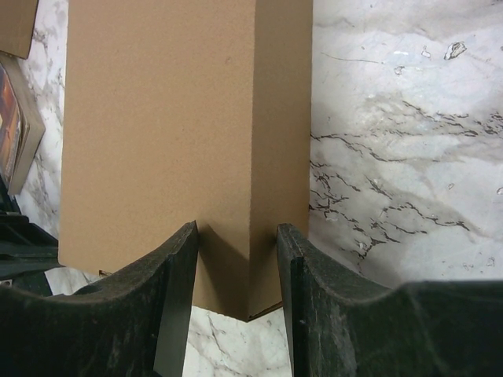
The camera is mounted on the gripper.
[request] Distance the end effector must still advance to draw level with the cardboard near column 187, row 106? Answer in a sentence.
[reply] To be level with the cardboard near column 187, row 106, the gripper must still advance 5.4 centimetres.
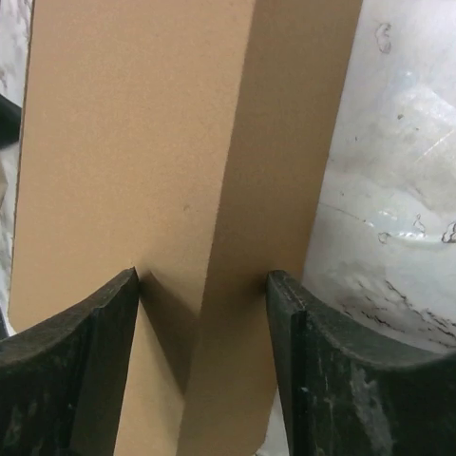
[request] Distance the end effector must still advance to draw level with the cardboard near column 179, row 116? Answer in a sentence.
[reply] To be level with the cardboard near column 179, row 116, the gripper must still advance 3.6 centimetres.
